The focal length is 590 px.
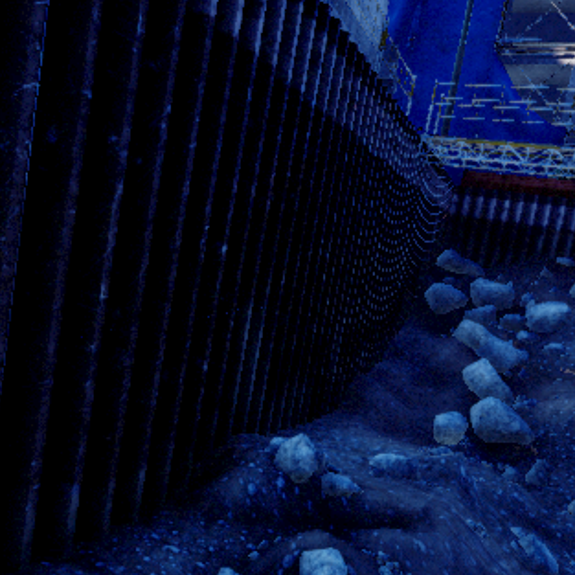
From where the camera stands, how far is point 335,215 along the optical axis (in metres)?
9.93

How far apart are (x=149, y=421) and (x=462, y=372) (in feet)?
44.2

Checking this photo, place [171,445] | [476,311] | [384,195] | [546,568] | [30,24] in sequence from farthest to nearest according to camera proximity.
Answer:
[476,311] → [384,195] → [546,568] → [171,445] → [30,24]

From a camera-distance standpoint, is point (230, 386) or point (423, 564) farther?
point (230, 386)

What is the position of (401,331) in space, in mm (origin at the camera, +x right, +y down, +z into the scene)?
(3524, 1406, 19517)

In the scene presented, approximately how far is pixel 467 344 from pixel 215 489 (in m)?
14.0

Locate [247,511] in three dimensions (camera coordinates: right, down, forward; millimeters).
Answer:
(-448, 2324, 6115)

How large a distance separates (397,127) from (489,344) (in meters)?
8.11

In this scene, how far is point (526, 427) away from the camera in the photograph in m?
14.4

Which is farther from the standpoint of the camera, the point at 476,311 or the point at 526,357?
the point at 476,311

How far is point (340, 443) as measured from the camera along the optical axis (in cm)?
962

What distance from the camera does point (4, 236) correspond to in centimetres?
335

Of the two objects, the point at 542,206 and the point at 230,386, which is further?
the point at 542,206

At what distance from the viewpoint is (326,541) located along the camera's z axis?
218 inches

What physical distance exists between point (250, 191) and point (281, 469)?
10.3 feet

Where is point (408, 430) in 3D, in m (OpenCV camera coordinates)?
(2.56, 3.13, 13.36)

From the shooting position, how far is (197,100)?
16.8 feet

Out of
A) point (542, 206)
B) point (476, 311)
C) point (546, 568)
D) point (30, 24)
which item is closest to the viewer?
point (30, 24)

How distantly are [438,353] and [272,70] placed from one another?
1338cm

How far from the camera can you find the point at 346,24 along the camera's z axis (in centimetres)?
1079

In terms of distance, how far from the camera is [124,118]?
13.8ft

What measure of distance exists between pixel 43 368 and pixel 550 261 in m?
24.5

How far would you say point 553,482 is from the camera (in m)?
13.0
